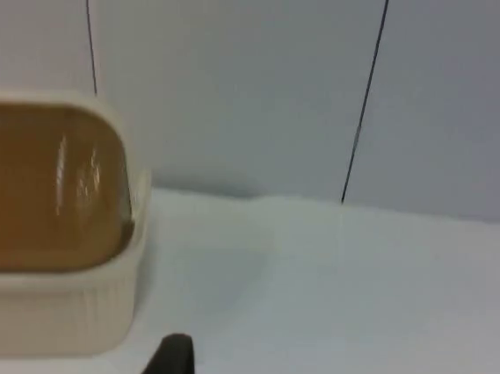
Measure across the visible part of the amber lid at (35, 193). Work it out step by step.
Actual size: about 16.1 cm
Endpoints: (35, 103), (35, 270)
Apparent size = 270 - 103 = 167 px
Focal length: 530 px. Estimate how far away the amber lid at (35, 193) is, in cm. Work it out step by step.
Distance = focal length * actual size / apparent size = 530 * 16.1 / 167 = 51.1 cm
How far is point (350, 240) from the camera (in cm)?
78.0
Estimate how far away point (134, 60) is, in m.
0.785
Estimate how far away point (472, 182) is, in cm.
81.0
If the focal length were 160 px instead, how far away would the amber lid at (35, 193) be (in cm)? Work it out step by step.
Distance = focal length * actual size / apparent size = 160 * 16.1 / 167 = 15.4 cm
